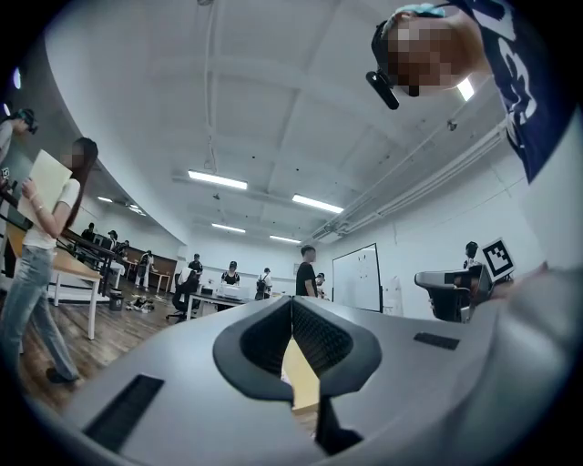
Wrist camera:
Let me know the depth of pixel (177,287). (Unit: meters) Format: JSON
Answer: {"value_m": 2.249}
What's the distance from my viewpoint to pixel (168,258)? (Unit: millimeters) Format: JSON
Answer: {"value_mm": 4752}
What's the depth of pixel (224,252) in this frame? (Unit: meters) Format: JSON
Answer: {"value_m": 5.924}
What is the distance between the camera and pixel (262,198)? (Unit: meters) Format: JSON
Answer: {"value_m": 4.098}
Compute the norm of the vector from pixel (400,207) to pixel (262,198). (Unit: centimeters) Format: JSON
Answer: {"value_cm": 370.4}
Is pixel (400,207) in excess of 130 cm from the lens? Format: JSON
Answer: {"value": true}
